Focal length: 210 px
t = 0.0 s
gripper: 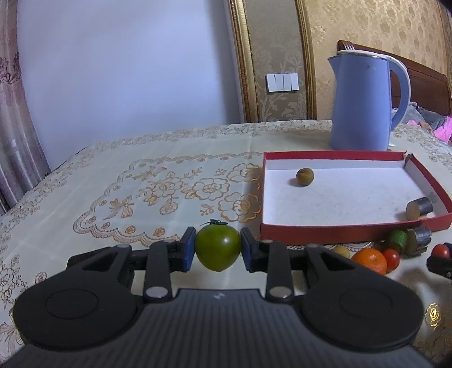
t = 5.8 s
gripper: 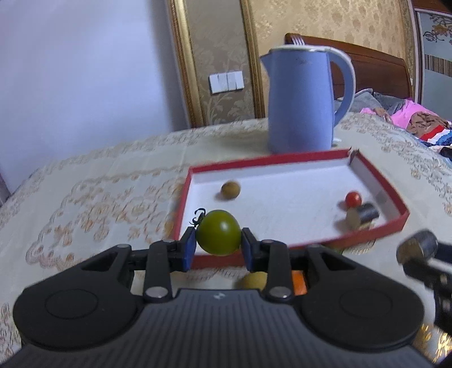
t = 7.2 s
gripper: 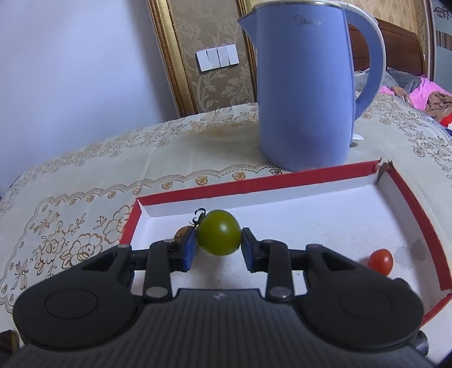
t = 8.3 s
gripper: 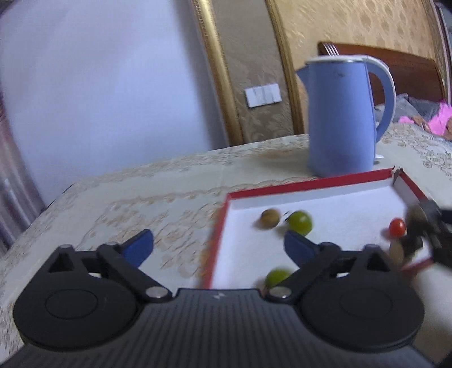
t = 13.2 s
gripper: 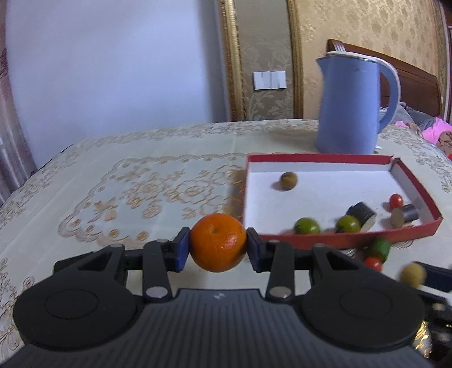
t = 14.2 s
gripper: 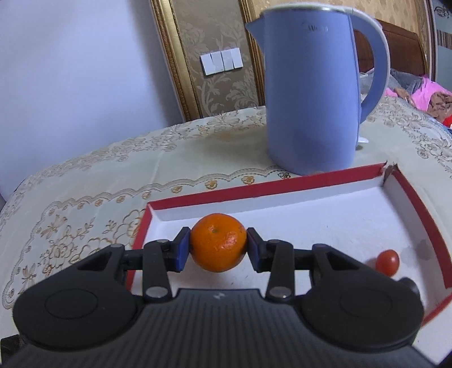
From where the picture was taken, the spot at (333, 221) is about 208 mm away.
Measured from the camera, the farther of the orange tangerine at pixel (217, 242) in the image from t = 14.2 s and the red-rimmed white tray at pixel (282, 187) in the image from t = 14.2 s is the red-rimmed white tray.
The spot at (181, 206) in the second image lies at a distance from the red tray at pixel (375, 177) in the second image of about 320 mm.
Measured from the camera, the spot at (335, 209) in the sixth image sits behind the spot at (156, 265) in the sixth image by 140 mm.
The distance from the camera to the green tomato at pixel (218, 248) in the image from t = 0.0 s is 130 mm.
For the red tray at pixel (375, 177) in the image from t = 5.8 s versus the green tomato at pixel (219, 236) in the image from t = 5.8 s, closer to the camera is the green tomato.
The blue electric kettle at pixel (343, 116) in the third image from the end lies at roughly 313 mm from the camera.
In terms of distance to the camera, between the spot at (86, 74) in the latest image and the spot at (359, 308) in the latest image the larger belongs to the spot at (86, 74) in the latest image.
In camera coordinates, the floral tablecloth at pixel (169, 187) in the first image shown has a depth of 383 mm.
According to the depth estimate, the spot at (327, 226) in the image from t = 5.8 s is 253 mm from the camera.
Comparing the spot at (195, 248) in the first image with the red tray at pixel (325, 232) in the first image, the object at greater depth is the red tray at pixel (325, 232) in the first image.
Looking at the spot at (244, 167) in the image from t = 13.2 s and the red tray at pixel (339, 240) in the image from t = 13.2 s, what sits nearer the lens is the red tray at pixel (339, 240) in the image from t = 13.2 s.
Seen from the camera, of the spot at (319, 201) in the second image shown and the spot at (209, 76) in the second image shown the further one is the spot at (209, 76) in the second image shown.
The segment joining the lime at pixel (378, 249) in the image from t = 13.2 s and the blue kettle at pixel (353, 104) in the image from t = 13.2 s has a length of 297 mm.
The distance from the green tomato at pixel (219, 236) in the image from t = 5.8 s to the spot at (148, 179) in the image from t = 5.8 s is 333 mm.
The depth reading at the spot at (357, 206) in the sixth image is 212 mm.
